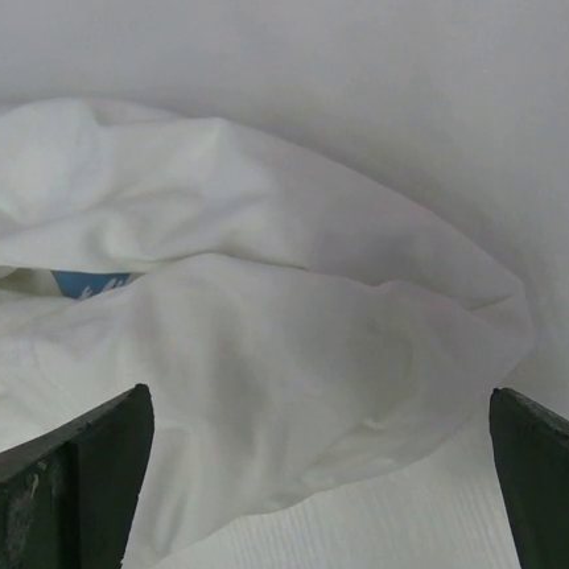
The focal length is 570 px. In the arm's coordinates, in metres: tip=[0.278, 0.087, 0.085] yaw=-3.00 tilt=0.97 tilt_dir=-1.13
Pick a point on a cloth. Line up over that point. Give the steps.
Cloth: pixel (313, 322)
Where the gripper would land: (368, 389)
Offset right in the picture: about -0.016 m
Offset up in the picture: about 0.021 m
Picture right, in the arm's axes = (cos(yaw), sin(yaw)) = (cos(-3.00), sin(-3.00)) = (-0.990, -0.141)
Picture up, in the arm's axes = (-sin(yaw), cos(yaw)) = (0.141, -0.990)
Move = offset right * picture right + offset up * picture up = -0.016 * (-0.990, -0.141) + 0.021 * (0.141, -0.990) = (0.019, -0.019) m
Goal = tip + move = (0.278, 0.087) + (0.019, -0.019) = (0.297, 0.068) m
Distance to move = sqrt(0.019^2 + (-0.019)^2) = 0.027 m
Already lined up (within 0.02 m)? 0.027 >= 0.02, so no
